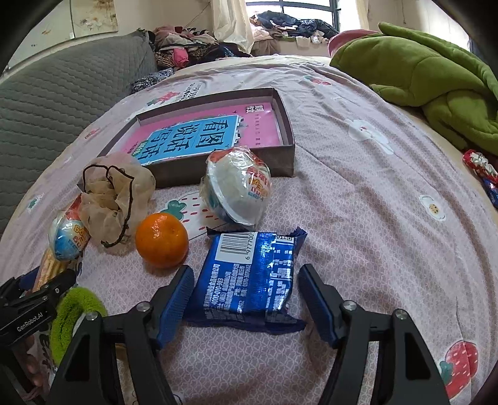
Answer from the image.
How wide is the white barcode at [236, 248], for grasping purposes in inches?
0.8 in.
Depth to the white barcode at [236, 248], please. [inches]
4.1 in.
